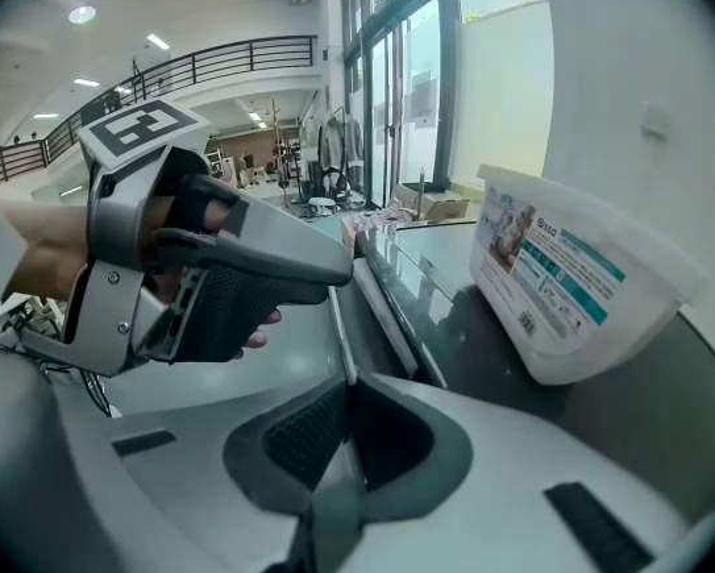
Input: please estimate depth for point (x=229, y=354)
Use inches. Answer in JSON.
Output: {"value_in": 5.1}
Input: How much distance separates the camera from point (x=476, y=161)? Use inches. Answer in JSON.
Output: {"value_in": 43.1}
Input: Tell me how far into the scene point (x=379, y=198) sits, measured from the camera. Use inches. Answer in JSON.
Output: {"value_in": 101.8}
Input: Can you estimate how far point (x=229, y=354) is from point (x=402, y=254)? Use inches. Answer in JSON.
Output: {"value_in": 7.4}
Input: Point (x=476, y=161) and point (x=506, y=210): distance? Use inches. Answer in JSON.
Output: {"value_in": 57.4}
